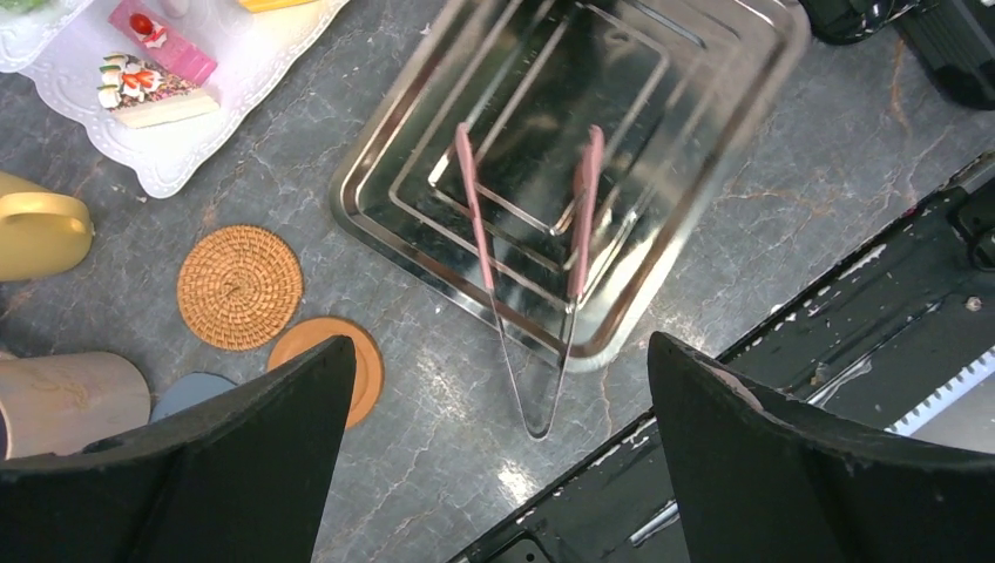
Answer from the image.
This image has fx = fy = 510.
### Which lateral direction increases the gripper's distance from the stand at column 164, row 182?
right

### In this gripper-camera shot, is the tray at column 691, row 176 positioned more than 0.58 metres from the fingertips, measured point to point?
nope

